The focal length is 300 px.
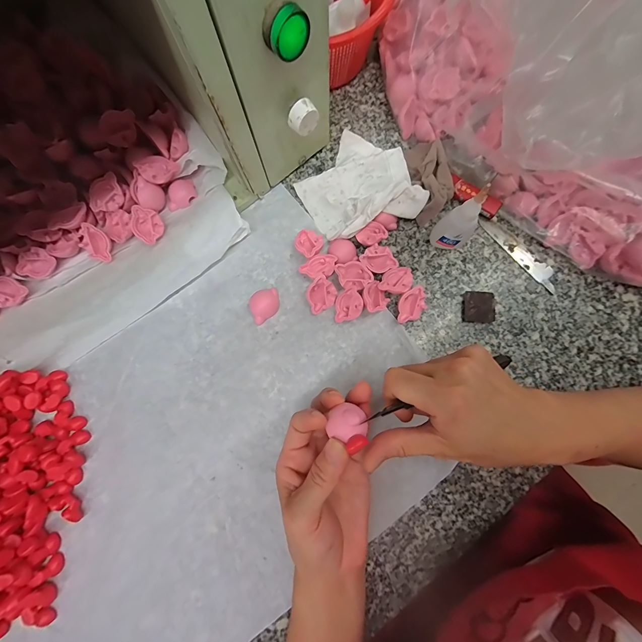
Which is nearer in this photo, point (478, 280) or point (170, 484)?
point (170, 484)

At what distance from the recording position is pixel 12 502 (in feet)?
0.853

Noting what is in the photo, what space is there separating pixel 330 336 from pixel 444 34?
318 mm

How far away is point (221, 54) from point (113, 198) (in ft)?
0.578

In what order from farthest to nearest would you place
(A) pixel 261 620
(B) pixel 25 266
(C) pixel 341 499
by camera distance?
(B) pixel 25 266 > (A) pixel 261 620 > (C) pixel 341 499

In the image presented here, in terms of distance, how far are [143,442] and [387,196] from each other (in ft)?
1.076

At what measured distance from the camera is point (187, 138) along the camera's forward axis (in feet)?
0.963

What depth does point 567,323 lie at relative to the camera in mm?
300

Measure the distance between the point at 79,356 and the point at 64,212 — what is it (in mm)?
139

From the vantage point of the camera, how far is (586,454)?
20.2 cm

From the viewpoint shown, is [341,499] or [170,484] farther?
[170,484]

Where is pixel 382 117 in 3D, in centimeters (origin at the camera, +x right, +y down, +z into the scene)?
(7.0, -23.1, 34.6)

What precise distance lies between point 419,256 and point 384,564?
0.949ft

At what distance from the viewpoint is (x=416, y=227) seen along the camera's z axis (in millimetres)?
321

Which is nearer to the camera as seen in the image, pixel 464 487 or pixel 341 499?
pixel 341 499

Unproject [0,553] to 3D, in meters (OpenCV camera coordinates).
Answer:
(-0.268, 0.194, 0.254)

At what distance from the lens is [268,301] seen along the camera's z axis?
30.4cm

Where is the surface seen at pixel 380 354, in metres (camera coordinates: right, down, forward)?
(0.058, 0.032, 0.298)

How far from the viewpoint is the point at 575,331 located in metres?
0.298

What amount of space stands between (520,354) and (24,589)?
0.485m

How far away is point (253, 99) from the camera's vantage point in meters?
0.231

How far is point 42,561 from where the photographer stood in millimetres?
265

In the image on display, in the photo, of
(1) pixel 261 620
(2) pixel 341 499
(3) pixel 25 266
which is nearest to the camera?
(2) pixel 341 499
